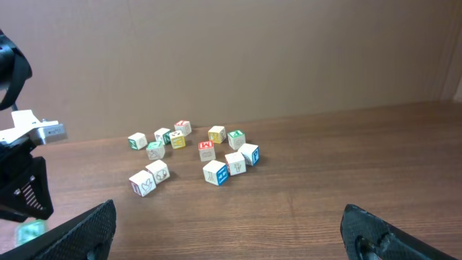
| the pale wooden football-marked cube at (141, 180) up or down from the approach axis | down |
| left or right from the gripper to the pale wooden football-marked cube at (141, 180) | left |
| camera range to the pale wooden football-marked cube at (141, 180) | 406 mm |
